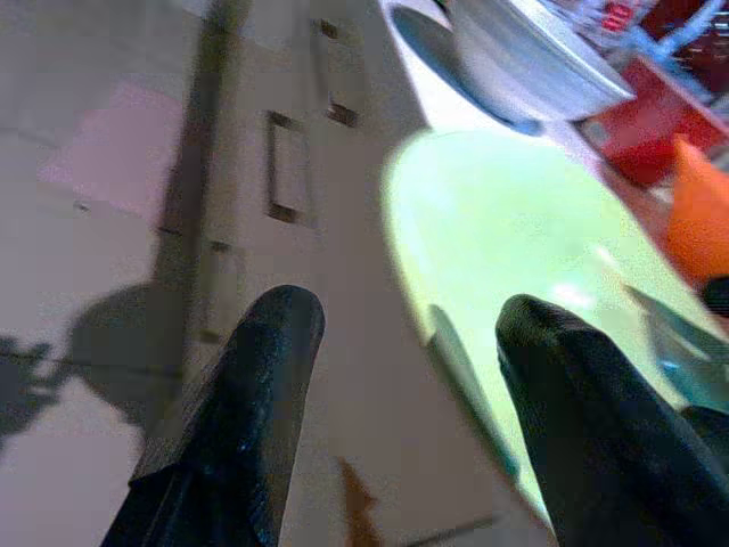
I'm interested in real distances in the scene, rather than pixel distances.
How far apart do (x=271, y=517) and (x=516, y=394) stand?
53 millimetres

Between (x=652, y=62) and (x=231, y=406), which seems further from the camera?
(x=652, y=62)

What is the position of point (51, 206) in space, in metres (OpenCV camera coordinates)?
(-0.641, -0.138, 0.925)

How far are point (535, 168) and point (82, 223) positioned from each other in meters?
0.984

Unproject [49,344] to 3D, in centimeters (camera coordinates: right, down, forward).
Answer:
(-54.6, 12.1, 78.4)

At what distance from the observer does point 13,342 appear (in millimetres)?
757

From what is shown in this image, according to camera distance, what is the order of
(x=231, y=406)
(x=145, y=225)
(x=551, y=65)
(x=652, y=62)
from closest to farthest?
(x=231, y=406) < (x=551, y=65) < (x=652, y=62) < (x=145, y=225)

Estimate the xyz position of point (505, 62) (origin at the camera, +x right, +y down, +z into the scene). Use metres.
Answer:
(0.088, -0.135, 0.289)

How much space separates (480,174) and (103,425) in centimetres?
79.7

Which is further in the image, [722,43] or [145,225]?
[145,225]

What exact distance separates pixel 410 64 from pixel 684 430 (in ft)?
0.994

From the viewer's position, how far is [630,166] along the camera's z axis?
456 mm

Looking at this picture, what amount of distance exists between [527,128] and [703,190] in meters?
0.135

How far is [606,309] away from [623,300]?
13 millimetres

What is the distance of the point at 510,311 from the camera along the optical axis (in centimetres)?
9.6

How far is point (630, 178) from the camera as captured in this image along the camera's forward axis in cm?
46.3

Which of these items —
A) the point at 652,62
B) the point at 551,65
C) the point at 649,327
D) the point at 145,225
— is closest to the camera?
the point at 649,327

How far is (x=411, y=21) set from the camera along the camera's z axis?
1.245 ft

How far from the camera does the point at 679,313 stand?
0.218m

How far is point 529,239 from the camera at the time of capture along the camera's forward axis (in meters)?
0.205

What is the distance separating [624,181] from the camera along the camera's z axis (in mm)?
454

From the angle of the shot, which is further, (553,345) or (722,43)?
(722,43)

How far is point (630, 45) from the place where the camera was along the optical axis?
1.535ft
